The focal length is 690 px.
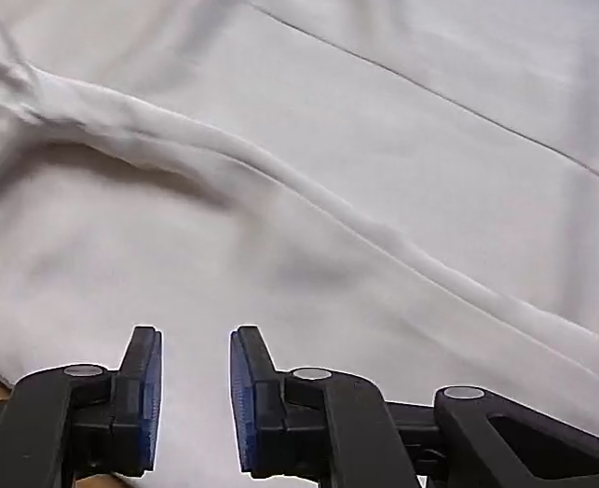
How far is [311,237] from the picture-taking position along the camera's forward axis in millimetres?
249

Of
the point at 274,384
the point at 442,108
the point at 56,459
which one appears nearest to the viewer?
the point at 56,459

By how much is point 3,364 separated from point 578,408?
198 mm

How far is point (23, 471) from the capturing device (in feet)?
0.215

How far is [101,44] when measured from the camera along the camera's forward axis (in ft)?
0.988

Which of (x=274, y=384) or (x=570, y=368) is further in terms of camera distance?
(x=570, y=368)

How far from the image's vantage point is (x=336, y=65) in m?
0.290

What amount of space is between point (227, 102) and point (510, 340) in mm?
149

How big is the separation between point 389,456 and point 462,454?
0.035 ft

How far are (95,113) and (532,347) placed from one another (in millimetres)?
197

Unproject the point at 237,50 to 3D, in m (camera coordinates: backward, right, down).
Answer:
(-0.295, -0.027, -0.085)

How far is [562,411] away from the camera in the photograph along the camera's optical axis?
0.704ft

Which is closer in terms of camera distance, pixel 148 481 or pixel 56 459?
pixel 56 459

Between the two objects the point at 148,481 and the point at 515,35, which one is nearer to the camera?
the point at 148,481

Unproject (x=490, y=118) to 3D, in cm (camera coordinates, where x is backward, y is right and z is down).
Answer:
(-27.4, 8.0, -5.0)

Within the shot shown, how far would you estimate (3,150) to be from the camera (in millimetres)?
272

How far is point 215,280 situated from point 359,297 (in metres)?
0.051

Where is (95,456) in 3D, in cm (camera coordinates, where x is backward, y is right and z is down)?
(-8.6, -2.6, 2.9)

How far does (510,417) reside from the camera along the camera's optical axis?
0.086 metres

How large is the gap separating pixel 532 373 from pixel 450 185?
79 mm

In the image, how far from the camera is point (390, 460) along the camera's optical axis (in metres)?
0.075

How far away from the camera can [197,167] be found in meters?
0.264

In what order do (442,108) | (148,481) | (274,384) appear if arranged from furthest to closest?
(442,108)
(148,481)
(274,384)
